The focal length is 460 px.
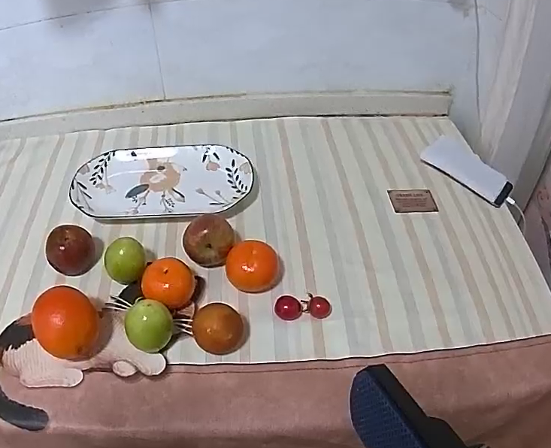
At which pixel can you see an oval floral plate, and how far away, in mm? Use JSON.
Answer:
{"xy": [163, 182], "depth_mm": 695}

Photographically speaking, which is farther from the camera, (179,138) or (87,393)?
(179,138)

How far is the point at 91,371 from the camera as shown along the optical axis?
1.559 ft

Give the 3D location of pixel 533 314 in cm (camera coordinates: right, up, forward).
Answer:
(36.3, -11.6, 56.1)

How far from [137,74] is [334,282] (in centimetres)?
48.5

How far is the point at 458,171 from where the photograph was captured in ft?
2.430

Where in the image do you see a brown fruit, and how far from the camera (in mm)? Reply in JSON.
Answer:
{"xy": [219, 328], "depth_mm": 483}

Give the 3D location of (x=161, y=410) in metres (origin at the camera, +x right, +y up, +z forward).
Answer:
(-0.113, -0.198, 0.451)

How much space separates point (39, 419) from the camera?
1.393ft

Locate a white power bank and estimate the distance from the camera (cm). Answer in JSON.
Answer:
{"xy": [461, 168], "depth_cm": 74.6}

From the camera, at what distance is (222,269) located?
59.2 centimetres

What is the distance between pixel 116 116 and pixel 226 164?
9.66 inches

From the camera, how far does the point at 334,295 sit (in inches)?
22.47

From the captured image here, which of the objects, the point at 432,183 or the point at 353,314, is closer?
the point at 353,314

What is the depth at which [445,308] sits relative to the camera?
564mm

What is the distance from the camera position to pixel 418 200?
700mm

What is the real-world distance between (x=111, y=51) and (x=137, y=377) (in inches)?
21.10

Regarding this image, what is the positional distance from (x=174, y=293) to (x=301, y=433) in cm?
21.4

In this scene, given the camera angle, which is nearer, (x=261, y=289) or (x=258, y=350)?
(x=258, y=350)

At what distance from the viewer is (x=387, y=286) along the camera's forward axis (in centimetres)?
58.5
